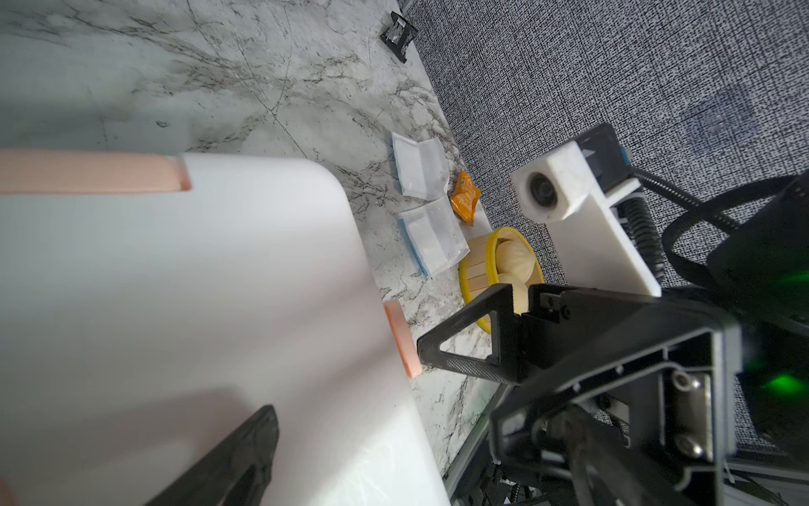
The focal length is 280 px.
[INFO] forward distance from the gripper tips along the gripper's pointing direction to the peach handle located at (88, 170) (cm): 3
[INFO] gripper-closest of the peach side latch located at (403, 341) and the yellow basket located at (502, 231): peach side latch
[INFO] gripper centering move for the peach handle located at (88, 170) (cm): left 10, then up 7
[INFO] the orange packet located at (465, 200) distance along gripper axis (cm): 42
[INFO] required lateral move for the orange packet located at (465, 200): right
